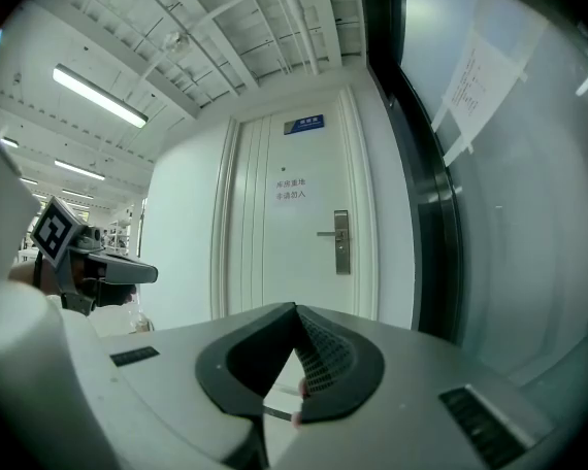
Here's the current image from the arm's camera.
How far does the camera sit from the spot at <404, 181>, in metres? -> 0.705 m
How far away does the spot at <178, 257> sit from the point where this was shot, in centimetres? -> 109.6 cm
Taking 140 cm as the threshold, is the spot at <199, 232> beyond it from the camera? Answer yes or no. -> no
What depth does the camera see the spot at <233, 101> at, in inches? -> 49.6 in
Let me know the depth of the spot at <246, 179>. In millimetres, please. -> 1048 mm
